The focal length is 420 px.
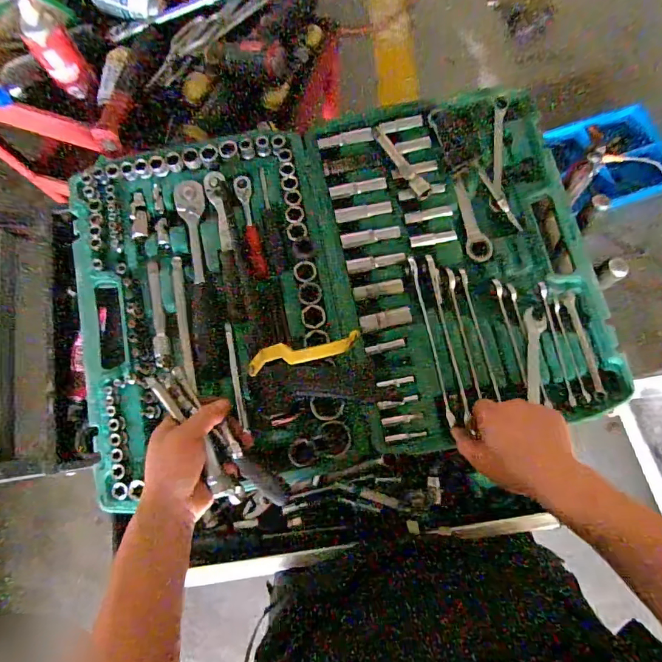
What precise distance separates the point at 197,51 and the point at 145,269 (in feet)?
1.419

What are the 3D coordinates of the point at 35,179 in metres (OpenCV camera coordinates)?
(-0.703, -0.361, 1.002)

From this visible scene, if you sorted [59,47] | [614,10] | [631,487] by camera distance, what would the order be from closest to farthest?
1. [59,47]
2. [631,487]
3. [614,10]

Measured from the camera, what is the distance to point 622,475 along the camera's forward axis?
1.320m

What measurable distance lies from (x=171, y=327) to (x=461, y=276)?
1.230 feet

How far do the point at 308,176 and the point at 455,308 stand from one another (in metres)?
0.258

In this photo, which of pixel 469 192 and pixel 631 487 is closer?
pixel 469 192

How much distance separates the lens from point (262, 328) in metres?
0.520

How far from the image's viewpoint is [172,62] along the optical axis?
2.359 feet

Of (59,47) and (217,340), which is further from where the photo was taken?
(59,47)

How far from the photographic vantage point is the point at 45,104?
73.1cm

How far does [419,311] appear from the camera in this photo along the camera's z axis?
20.98 inches

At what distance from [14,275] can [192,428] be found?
0.379 meters

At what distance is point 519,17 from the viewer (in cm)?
172.3

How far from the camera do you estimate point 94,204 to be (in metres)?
0.548

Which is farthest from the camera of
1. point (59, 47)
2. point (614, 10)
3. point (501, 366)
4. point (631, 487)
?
point (614, 10)

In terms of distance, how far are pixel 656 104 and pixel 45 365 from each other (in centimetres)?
215.6

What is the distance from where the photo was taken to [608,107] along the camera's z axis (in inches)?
66.57

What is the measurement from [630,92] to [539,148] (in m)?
1.541

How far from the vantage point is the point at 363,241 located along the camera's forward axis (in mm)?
547

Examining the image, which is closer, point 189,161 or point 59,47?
point 189,161

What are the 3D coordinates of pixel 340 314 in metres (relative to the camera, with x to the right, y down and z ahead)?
(0.012, -0.020, 0.522)

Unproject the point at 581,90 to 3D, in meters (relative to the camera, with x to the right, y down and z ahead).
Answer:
(1.030, -0.990, 1.731)
